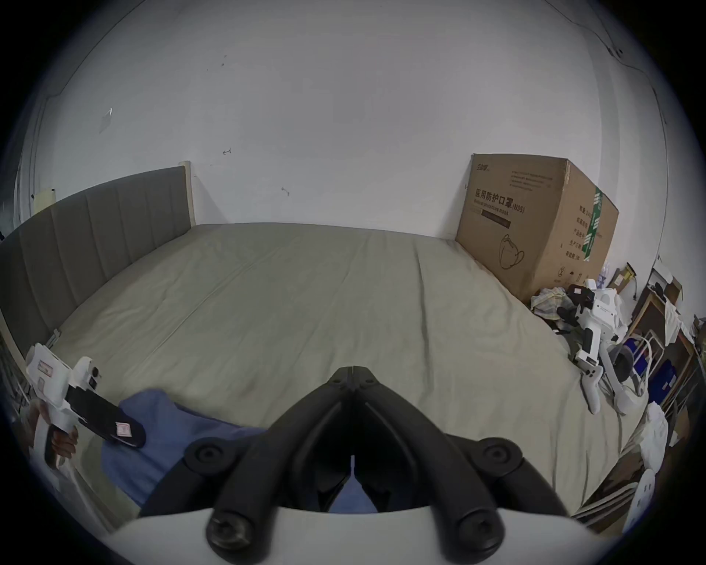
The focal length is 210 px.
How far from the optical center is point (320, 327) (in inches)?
15.02

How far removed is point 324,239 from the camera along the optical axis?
0.816m

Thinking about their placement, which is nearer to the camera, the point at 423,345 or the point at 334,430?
the point at 334,430

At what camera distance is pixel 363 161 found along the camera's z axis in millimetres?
867

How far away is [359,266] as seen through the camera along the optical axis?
0.624 meters

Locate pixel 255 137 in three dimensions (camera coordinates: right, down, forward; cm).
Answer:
(-47.2, -70.5, 77.6)

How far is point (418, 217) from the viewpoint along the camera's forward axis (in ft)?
3.301

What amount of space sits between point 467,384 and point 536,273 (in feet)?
1.623

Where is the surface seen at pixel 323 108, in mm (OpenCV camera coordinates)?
(-132, -794, 726)

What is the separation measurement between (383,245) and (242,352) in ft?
2.130

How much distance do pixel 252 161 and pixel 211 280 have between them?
0.701 m

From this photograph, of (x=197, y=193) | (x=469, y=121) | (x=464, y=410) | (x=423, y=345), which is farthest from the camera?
(x=197, y=193)

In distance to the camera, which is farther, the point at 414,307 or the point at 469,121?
the point at 469,121

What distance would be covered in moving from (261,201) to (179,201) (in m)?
0.467

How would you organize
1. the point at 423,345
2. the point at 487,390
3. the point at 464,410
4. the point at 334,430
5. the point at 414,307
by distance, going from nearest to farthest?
the point at 334,430 → the point at 464,410 → the point at 487,390 → the point at 423,345 → the point at 414,307

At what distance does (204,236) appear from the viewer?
2.562 feet

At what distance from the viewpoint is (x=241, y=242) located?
72.6cm

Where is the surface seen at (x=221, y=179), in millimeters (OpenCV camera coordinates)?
(-688, -542, 868)

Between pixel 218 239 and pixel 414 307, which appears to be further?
pixel 218 239

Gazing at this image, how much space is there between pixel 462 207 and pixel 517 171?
0.432 m

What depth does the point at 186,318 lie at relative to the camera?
1.131 ft

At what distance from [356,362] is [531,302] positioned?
0.604 metres

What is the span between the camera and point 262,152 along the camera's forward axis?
82.1 cm
